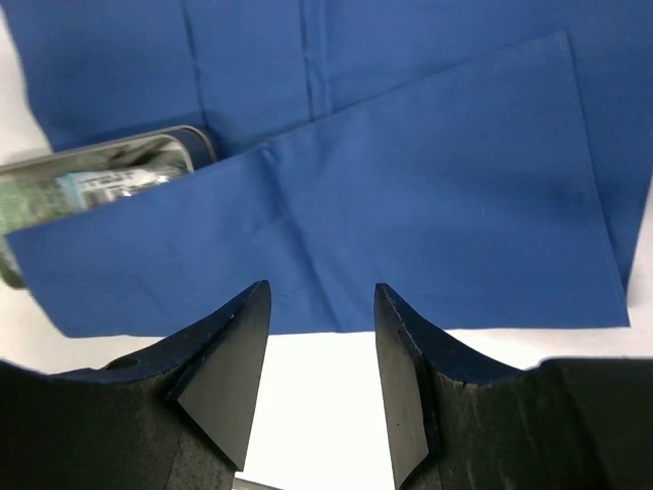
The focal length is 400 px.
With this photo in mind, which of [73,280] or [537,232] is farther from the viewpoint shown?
[73,280]

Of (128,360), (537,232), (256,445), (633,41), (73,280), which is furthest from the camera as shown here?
(256,445)

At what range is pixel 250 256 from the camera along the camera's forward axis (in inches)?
9.56

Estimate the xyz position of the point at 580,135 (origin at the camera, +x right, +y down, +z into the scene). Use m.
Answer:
(0.116, -0.051, 0.187)

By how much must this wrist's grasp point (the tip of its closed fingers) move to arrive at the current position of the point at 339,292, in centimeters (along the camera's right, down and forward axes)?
(0.8, 1.3, 10.8)

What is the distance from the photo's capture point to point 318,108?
21.6 cm

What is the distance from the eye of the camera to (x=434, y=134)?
20.5cm

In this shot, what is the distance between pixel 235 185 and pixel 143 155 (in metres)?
0.06

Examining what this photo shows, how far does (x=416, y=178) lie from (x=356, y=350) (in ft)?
0.41

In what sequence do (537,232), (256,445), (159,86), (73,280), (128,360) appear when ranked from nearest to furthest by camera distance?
(128,360)
(537,232)
(159,86)
(73,280)
(256,445)

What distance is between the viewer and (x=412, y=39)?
0.629 feet

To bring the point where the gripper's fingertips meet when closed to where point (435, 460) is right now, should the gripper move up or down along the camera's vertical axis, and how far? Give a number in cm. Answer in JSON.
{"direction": "down", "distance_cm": 1.7}

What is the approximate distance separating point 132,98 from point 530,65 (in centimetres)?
22.3

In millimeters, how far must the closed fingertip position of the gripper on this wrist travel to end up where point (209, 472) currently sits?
76

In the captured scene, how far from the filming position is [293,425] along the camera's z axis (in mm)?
317

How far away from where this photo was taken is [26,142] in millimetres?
281

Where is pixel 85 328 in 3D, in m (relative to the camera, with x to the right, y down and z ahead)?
(-0.188, 0.064, 0.300)

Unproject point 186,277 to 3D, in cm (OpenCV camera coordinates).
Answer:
(-9.4, 2.2, 25.3)

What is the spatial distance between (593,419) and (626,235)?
21.2 cm

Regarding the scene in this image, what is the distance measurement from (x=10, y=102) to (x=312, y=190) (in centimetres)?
22.2

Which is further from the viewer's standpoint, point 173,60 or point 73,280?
point 73,280

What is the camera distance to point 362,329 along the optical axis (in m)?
0.26

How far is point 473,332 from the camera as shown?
0.24m

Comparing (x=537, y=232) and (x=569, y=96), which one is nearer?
(x=569, y=96)

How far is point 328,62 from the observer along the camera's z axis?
20.6 centimetres

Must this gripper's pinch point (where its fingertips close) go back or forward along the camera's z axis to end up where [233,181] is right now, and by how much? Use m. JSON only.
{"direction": "forward", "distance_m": 0.068}

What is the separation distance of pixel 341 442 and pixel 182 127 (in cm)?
25.4
